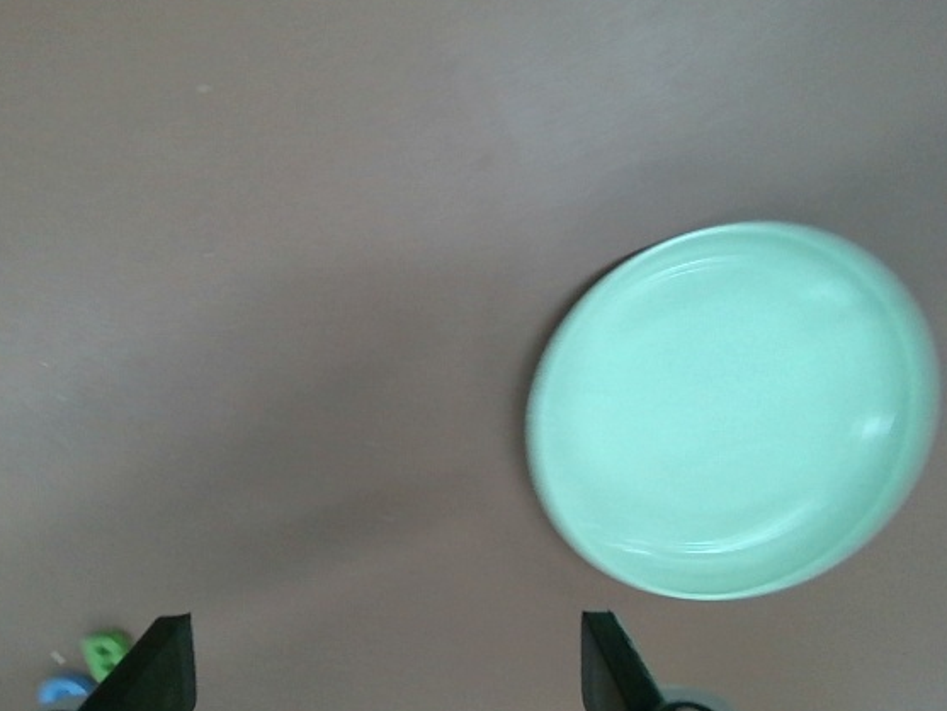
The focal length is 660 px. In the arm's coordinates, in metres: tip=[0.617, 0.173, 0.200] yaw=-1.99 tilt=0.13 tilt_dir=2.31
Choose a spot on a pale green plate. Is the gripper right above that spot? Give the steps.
Pale green plate: pixel (731, 410)
Going straight down, the gripper lands at: (426, 408)
Offset right in the picture ~ 0.164 m
Offset up in the picture ~ -0.001 m
Picture right, in the arm's axes = (cos(yaw), sin(yaw)) = (cos(-1.99), sin(-1.99)) = (-0.407, -0.913)
Picture up, in the arm's axes = (-sin(yaw), cos(yaw)) = (0.913, -0.407)
Move = offset right * picture right + offset up * picture up = 0.164 * (-0.407, -0.913) + (-0.001) * (0.913, -0.407) = (-0.068, -0.149) m
Target = tip + move = (0.617, 0.173) + (-0.068, -0.149) = (0.549, 0.024) m
Length of the move = sqrt((-0.068)**2 + (-0.149)**2) = 0.164 m
Lined up (within 0.02 m)? 0.164 >= 0.02, so no
